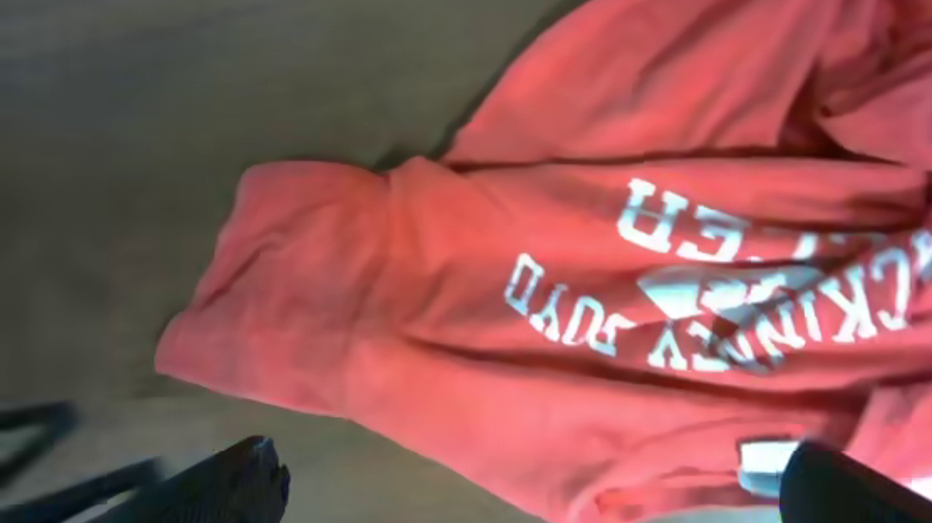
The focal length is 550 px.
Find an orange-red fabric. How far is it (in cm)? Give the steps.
Location: (721, 250)
Edges: (569, 16), (668, 512)
Size in pixels = sqrt((668 - 569)^2 + (512 - 16)^2) = 506 px
True size: about 31.7 cm
Depth = focal length * true size / size in pixels = 550 * 31.7 / 506 = 34.5 cm
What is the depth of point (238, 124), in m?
0.39
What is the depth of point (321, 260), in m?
0.36
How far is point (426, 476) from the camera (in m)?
0.35
